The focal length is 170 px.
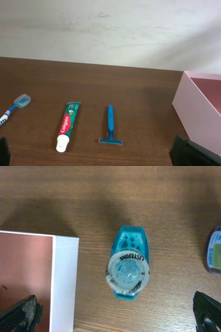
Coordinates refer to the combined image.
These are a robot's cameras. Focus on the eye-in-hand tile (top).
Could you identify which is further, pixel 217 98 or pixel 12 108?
pixel 217 98

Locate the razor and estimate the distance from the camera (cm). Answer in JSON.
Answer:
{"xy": [110, 127], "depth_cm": 32.2}

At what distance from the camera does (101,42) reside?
58.9cm

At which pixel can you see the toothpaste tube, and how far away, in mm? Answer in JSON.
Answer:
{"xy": [66, 125], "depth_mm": 306}

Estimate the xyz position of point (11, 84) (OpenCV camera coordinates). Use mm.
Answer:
(-281, 4, 446)

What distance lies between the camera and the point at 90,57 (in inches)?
24.27

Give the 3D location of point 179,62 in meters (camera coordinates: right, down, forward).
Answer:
(0.243, -0.072, 0.629)

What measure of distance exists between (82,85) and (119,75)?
0.140m

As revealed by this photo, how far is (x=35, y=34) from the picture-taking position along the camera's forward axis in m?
0.570

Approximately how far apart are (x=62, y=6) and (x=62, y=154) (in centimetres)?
45.3

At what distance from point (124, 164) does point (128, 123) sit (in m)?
0.102

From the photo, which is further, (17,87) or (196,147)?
(17,87)

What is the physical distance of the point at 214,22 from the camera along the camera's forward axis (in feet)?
1.843

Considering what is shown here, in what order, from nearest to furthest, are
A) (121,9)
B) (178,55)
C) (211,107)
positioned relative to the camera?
(211,107), (121,9), (178,55)

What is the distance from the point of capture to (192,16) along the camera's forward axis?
550 millimetres

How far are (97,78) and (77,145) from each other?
264 millimetres

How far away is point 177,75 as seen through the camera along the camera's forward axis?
23.98 inches

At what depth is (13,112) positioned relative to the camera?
13.69 inches

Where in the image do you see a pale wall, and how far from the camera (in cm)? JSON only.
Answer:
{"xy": [96, 28], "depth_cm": 56.4}

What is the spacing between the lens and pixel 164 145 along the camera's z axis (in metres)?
0.324
